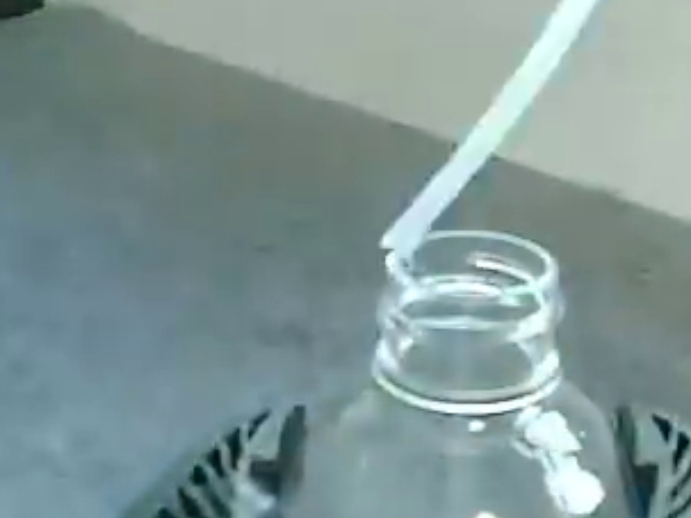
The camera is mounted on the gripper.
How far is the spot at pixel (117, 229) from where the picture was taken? 50.5 centimeters
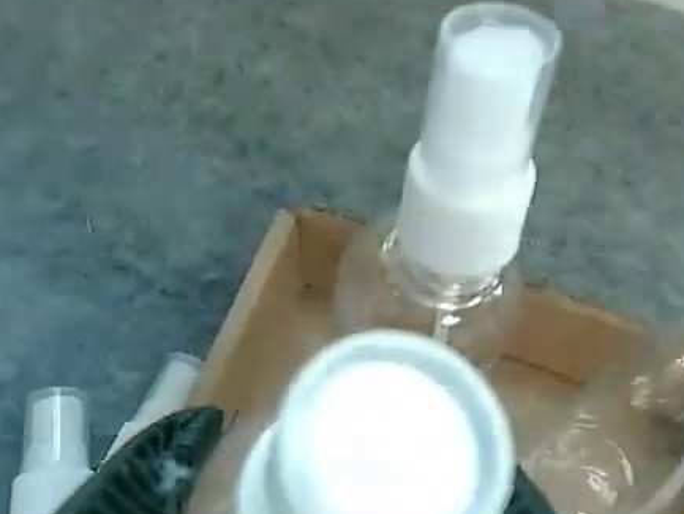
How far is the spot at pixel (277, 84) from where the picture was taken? 28.6 centimeters
